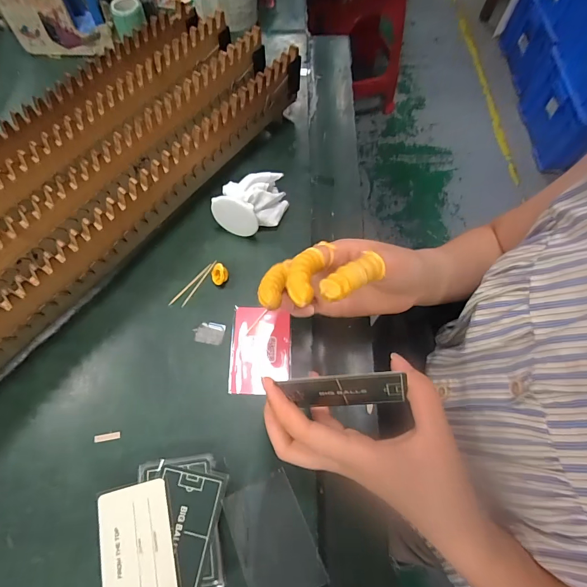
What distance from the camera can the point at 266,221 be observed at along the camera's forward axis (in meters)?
0.396

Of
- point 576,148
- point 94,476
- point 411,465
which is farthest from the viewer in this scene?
point 576,148

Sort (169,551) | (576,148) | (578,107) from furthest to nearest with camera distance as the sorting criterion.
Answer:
(576,148), (578,107), (169,551)

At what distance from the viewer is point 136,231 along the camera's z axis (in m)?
0.356

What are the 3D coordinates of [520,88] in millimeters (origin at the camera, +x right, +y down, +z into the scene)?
(966, -872, 1629)

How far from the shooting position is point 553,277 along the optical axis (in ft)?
0.841

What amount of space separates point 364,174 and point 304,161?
1044mm

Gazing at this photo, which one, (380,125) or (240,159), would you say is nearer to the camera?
(240,159)

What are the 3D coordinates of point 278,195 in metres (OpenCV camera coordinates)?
(-0.017, -0.106, 0.397)

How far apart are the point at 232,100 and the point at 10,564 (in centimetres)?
45.6

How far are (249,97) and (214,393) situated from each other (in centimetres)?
31.0

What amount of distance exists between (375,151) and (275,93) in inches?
46.58

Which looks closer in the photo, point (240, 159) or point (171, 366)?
point (171, 366)

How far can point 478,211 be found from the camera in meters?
1.368

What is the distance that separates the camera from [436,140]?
1.537 meters

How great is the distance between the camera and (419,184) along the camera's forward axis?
1.433 meters

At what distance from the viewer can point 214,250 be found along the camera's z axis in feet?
1.287

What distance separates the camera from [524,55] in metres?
1.622

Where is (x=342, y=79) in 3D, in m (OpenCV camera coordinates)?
(0.069, -0.303, 0.530)

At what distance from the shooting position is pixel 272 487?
29.2cm

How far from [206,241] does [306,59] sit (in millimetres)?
332

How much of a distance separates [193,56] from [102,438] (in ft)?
1.422

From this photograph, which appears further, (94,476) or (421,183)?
(421,183)
